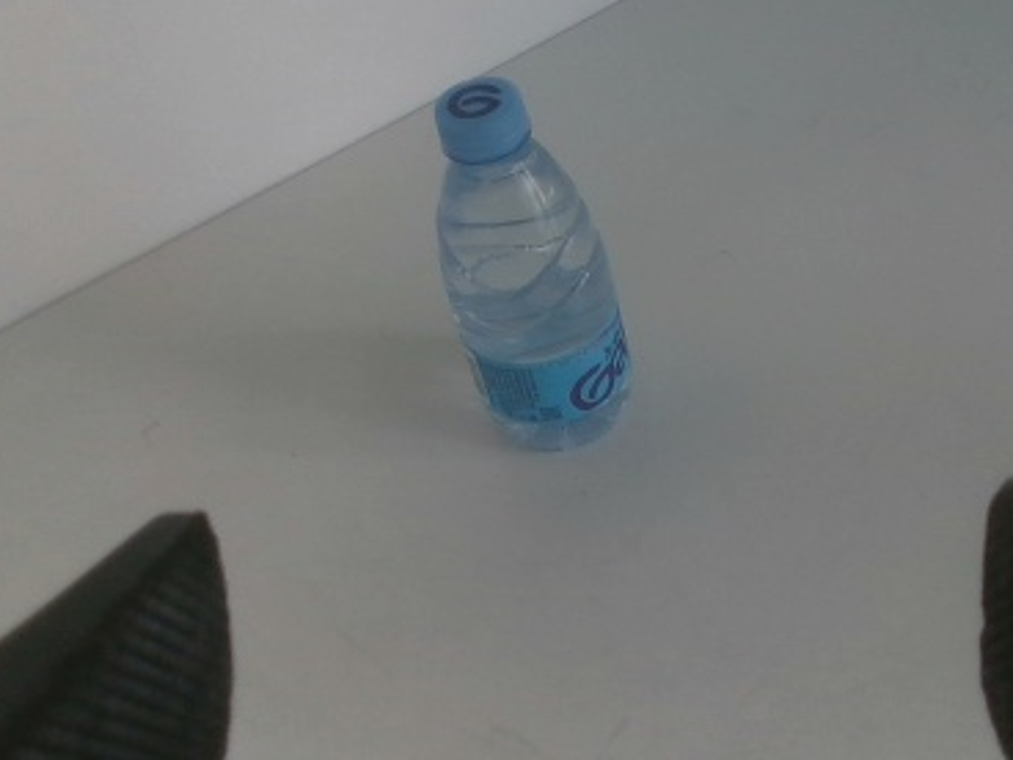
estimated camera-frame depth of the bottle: 0.446 m
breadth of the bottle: 0.061 m
